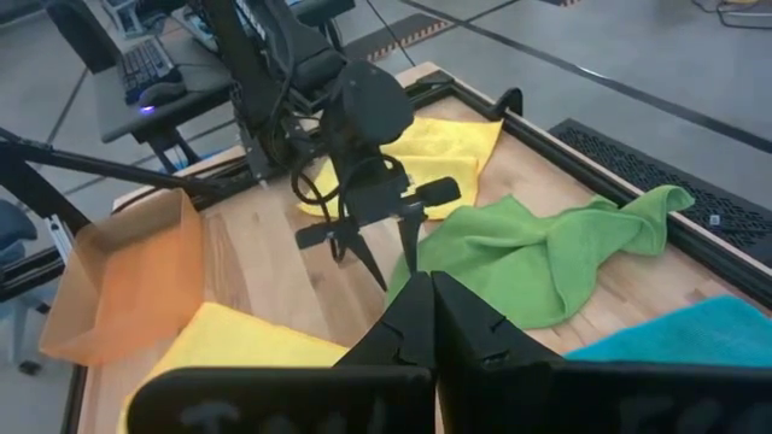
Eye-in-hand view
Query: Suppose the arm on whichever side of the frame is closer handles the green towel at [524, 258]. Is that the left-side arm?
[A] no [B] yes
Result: A
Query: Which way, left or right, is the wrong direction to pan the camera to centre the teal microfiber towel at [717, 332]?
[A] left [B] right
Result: A
